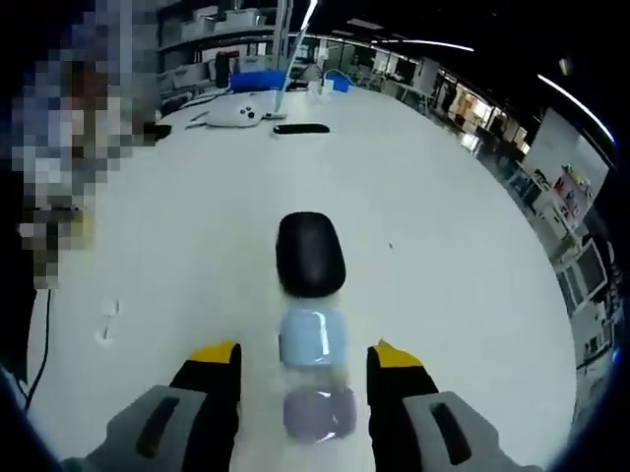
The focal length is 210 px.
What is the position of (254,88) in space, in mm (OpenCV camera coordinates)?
(-244, -738, 722)

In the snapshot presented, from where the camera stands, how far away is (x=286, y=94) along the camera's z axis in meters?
0.649

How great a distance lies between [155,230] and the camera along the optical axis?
20.8 cm

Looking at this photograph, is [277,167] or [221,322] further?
[277,167]

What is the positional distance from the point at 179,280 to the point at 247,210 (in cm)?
11.3

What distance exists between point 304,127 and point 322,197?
8.63 inches

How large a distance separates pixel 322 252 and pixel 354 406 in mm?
132

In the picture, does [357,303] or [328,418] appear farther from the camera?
[357,303]

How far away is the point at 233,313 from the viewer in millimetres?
166

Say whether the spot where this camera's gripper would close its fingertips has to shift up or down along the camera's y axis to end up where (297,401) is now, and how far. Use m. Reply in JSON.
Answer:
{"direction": "down", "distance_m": 0.051}

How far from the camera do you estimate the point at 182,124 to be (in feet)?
1.409

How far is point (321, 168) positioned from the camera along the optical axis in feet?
1.014

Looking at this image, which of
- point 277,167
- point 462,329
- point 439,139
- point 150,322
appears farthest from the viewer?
point 439,139

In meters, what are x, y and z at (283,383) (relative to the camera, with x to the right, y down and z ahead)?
(-0.019, 0.106, 0.136)

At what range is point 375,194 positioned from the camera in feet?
0.934

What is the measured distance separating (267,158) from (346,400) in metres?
0.336

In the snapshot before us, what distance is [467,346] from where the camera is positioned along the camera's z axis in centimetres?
15.9

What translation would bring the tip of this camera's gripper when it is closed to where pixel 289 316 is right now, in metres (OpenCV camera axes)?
(-0.025, -0.003, 0.026)

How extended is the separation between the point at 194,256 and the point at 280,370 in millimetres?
140

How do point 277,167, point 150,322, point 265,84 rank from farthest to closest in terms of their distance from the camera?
point 265,84 → point 277,167 → point 150,322

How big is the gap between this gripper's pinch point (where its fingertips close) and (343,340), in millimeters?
28

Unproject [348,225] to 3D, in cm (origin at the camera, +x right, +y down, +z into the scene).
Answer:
(4.8, -2.7, 24.1)

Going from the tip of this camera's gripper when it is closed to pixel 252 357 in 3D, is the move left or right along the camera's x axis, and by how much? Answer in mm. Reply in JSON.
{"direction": "left", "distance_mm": 55}

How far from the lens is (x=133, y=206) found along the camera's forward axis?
22.9 centimetres

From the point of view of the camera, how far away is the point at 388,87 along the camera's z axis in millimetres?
3804

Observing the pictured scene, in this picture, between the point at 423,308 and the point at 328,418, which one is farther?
the point at 423,308

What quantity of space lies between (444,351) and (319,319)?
138mm
